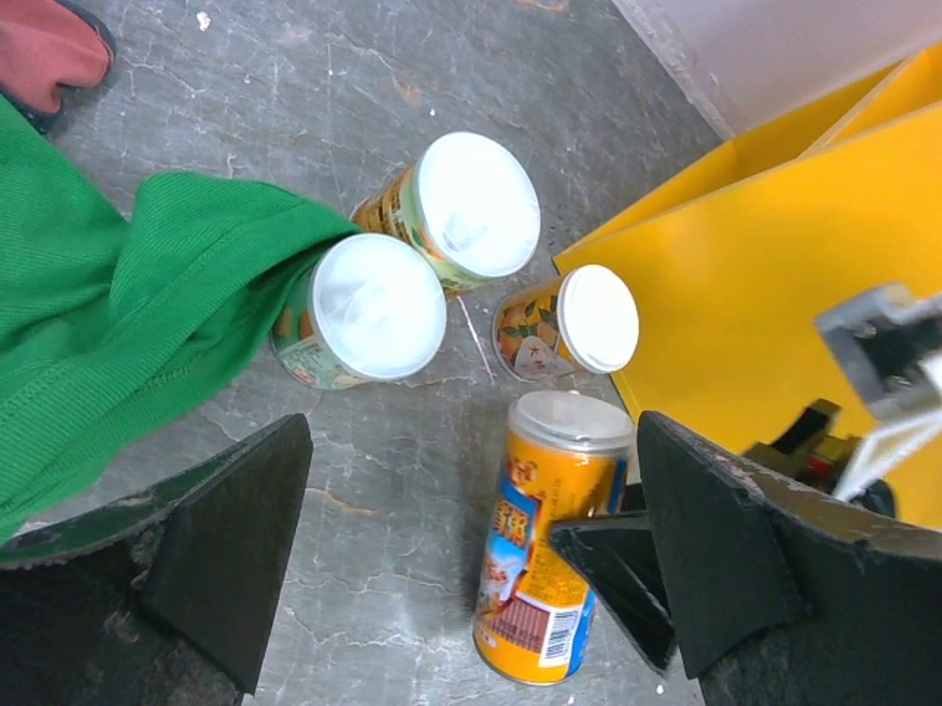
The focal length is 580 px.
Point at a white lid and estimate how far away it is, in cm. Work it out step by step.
Position in the image: (479, 205)
Edge pixels: (455, 133), (503, 275)
Apparent size = √((503 − 455)² + (275 − 133)²) = 150 px
Actual size ≈ 7.4 cm
Depth = focal length × actual size / apparent size = 580 × 7.4 / 150 = 28.6 cm
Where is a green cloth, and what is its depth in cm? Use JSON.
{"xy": [128, 319], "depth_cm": 22.7}
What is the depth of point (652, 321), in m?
0.402
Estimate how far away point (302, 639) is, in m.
0.281
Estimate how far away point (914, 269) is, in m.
0.282
